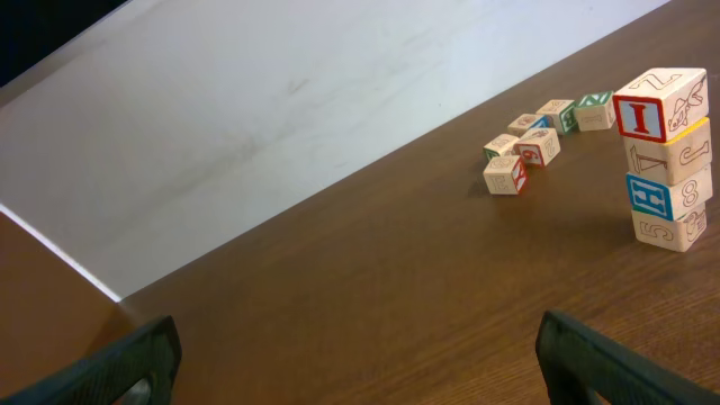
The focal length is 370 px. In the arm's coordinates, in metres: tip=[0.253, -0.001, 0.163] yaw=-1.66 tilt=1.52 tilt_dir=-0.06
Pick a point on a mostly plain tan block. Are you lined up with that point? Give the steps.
Mostly plain tan block: at (673, 154)
Where the gripper would land if lowered vertically: below the picture
Error right in the picture ~ 0.161 m
Error up in the picture ~ 0.132 m
Picture right, in the arm's axes = (cos(yaw), sin(yaw)) = (cos(-1.66), sin(-1.66)) = (-0.089, -0.996)
Picture up, in the arm's axes = (-sin(yaw), cos(yaw)) = (0.996, -0.089)
Move = error right * picture right + error up * picture up = 0.161 * (-0.089, -0.996) + 0.132 * (0.996, -0.089) = (0.117, -0.172) m
New position = tip + move = (0.253, -0.001) + (0.117, -0.172) = (0.370, -0.173) m
Distance to move = sqrt(0.117**2 + (-0.172)**2) = 0.208 m
Lined up (within 0.02 m)? 0.208 >= 0.02, so no
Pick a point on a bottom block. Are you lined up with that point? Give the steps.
Bottom block: at (675, 227)
Where the gripper would land if lowered vertically: below the picture
Error right in the picture ~ 0.160 m
Error up in the picture ~ 0.136 m
Picture right, in the arm's axes = (cos(yaw), sin(yaw)) = (cos(-1.66), sin(-1.66)) = (-0.089, -0.996)
Picture up, in the arm's axes = (-sin(yaw), cos(yaw)) = (0.996, -0.089)
Move = error right * picture right + error up * picture up = 0.160 * (-0.089, -0.996) + 0.136 * (0.996, -0.089) = (0.121, -0.171) m
New position = tip + move = (0.253, -0.001) + (0.121, -0.171) = (0.374, -0.172) m
Distance to move = sqrt(0.121**2 + (-0.171)**2) = 0.209 m
Lined up (within 0.02 m)? 0.209 >= 0.02, so no
